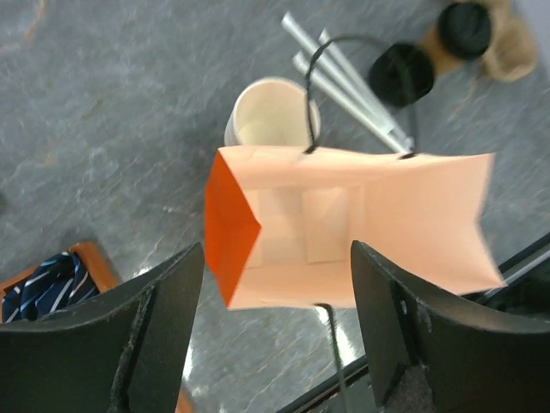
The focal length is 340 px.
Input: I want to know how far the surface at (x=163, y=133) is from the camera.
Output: ~460 mm
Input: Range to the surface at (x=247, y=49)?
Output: ~498 mm
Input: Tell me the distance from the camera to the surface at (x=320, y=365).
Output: ~486 mm
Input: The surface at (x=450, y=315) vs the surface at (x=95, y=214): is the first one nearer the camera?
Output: Yep
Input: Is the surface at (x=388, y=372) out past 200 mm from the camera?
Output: Nope
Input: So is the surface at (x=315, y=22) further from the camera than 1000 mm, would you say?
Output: Nope
